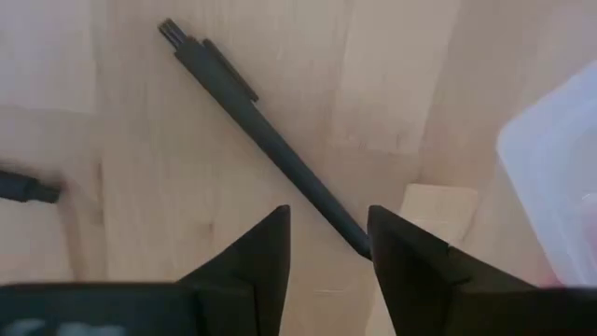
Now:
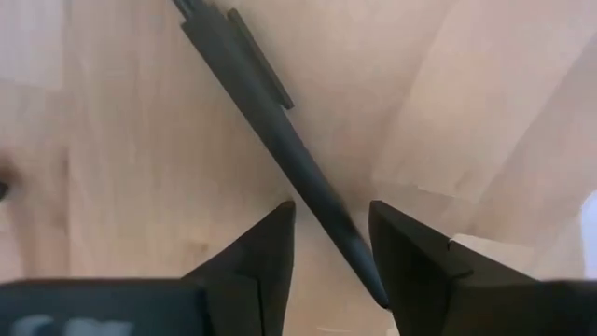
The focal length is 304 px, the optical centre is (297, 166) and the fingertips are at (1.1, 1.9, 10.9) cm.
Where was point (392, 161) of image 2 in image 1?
[341, 129]
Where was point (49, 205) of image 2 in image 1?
[89, 207]
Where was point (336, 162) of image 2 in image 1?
[300, 136]
